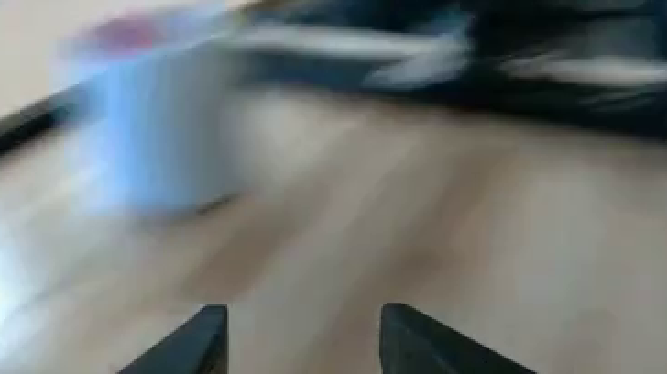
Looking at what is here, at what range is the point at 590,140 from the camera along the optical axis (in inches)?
20.40

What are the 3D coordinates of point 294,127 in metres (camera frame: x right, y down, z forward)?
(-0.038, -0.055, 0.559)

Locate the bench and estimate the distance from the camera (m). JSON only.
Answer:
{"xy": [585, 261], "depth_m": 0.380}

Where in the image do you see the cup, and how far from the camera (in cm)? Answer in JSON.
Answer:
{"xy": [154, 123], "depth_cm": 38.1}

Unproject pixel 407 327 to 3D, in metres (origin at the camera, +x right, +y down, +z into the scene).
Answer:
(0.011, 0.022, 0.093)

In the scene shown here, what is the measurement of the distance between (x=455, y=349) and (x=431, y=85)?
0.522 metres

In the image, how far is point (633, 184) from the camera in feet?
1.498

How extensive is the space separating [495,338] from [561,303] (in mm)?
50

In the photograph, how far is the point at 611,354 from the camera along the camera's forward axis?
0.313 metres

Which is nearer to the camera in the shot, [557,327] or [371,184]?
[557,327]

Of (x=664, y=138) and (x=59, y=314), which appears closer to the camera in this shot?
(x=59, y=314)

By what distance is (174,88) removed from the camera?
38.1 cm

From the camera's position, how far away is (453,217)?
42.4 cm

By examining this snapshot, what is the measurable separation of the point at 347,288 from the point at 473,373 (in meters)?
0.282

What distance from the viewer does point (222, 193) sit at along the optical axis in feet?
1.450

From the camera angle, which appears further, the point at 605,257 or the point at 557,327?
the point at 605,257

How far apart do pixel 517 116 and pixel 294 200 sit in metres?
0.235

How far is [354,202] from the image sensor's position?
0.443m

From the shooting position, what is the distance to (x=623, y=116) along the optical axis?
1.684 feet
